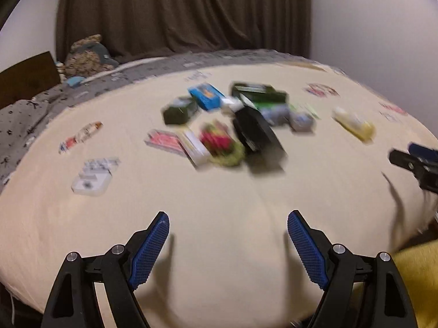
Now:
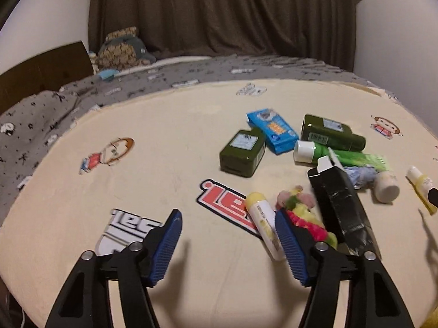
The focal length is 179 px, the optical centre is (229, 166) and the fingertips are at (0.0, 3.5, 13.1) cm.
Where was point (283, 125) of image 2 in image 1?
[215, 92]
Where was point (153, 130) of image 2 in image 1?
[117, 113]
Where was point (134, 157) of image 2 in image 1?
[102, 132]
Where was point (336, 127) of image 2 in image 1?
[259, 88]
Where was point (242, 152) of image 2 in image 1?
[177, 109]
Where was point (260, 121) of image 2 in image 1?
[197, 92]
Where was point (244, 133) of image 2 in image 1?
[181, 99]
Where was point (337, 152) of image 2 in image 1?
[257, 103]
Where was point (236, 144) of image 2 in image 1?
[173, 105]
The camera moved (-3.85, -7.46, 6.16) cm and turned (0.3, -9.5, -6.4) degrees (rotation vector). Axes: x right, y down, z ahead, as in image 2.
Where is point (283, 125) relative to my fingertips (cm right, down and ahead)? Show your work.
Same point in image 1: (215, 92)
Lens distortion: too large to triangulate
Depth ≈ 24.4 cm
Right of the camera ≈ 7.7 cm
Down from the camera ≈ -5.9 cm
From the fingertips = (right, down, depth) - fingertips = (7.7, -5.9, 24.4) - (0.0, 3.5, 13.1) = (7.7, -9.4, 11.3) cm
Would closing now pinch that exact spot? no
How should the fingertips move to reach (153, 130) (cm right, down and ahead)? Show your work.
Same point in image 1: (117, 113)
Lens distortion: too large to triangulate
Depth ≈ 30.6 cm
Right of the camera ≈ -14.2 cm
Down from the camera ≈ -6.7 cm
From the fingertips = (right, down, depth) - fingertips = (-14.2, -6.7, 30.6) - (0.0, 3.5, 13.1) = (-14.2, -10.2, 17.5) cm
Would closing now pinch that exact spot? no
